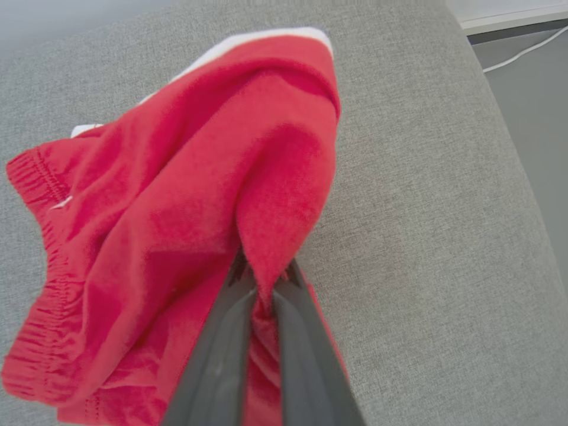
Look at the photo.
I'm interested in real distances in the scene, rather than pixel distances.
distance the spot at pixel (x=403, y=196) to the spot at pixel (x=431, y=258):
0.042m
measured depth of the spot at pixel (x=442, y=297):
0.178m
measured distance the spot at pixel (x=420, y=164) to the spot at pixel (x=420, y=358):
0.119m
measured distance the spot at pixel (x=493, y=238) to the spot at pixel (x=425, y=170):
0.062m
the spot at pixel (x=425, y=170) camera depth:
0.192m
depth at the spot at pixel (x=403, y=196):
0.186m
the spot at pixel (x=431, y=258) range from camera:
0.181m
